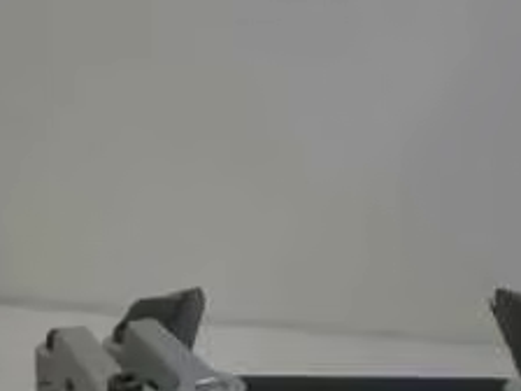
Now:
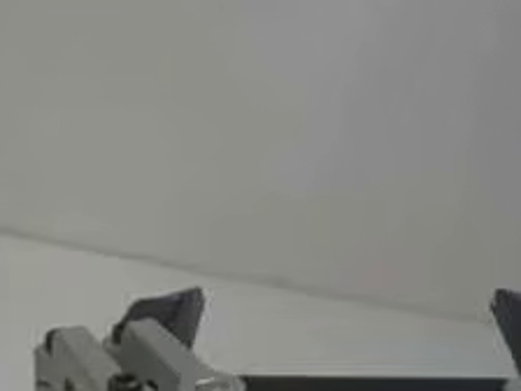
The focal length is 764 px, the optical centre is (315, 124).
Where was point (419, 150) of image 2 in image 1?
[509, 194]
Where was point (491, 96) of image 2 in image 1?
out of view
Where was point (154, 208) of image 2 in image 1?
[262, 276]
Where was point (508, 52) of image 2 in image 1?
out of view
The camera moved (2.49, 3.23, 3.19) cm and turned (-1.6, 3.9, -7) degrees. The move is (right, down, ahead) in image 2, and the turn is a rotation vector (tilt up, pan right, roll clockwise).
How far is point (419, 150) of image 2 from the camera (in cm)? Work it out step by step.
Same point in image 1: (509, 194)
Lens distortion: small
Corrected for the turn = (509, 194) rotated by (1.6, -3.9, 7) degrees = (446, 191)
Shift in y = 191 − 150 = 41 px
Pixels from centre = 191 − 124 = 67 px
Depth = (focal length × move down − pixels from centre × move ahead) ÷ shift = (764 × 3.23 − 67 × 3.19) ÷ 41 = (2467.72 − 213.73) ÷ 41 = 2253.99 ÷ 41 = 55.0 cm
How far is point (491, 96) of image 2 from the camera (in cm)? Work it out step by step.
Same point in image 1: out of view, so can't triangulate
Depth ≈ 53.9 cm
